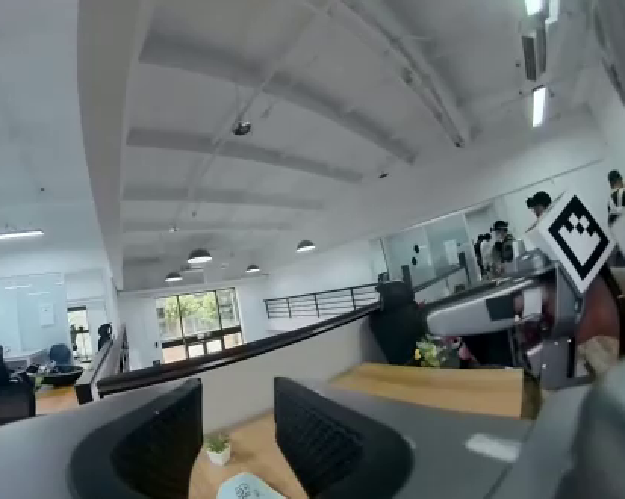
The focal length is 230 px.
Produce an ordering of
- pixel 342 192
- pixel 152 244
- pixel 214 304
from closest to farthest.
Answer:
pixel 152 244 < pixel 214 304 < pixel 342 192

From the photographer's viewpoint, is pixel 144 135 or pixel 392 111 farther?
pixel 392 111

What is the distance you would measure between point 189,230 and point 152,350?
148.96 inches

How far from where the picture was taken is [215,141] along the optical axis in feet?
11.015

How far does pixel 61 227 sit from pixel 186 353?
4735 millimetres

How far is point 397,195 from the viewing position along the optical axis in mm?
6188

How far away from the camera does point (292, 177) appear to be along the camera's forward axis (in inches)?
211.73

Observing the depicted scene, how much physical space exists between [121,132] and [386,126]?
446.0 centimetres

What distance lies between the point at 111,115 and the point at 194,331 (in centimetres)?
635.4

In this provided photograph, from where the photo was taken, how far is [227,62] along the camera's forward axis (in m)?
2.037

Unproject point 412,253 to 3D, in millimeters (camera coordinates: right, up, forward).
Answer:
(3028, -84, 7078)

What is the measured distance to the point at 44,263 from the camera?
2593 millimetres

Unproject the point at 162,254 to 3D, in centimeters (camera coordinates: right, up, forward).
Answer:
(-439.8, -9.4, 579.2)

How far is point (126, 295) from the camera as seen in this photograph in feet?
16.484

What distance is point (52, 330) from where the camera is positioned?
2.400m

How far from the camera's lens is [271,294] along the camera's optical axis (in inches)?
280.37

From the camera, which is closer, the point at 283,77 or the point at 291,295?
the point at 283,77

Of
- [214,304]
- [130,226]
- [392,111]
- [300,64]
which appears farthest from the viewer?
[214,304]

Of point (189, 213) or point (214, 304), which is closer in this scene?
point (189, 213)

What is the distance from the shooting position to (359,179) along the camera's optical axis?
20.764 ft

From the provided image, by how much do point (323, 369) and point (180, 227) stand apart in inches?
219.25

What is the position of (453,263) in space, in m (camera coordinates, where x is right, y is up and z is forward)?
(4.065, -0.345, 6.520)

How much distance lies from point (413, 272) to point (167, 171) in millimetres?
7027
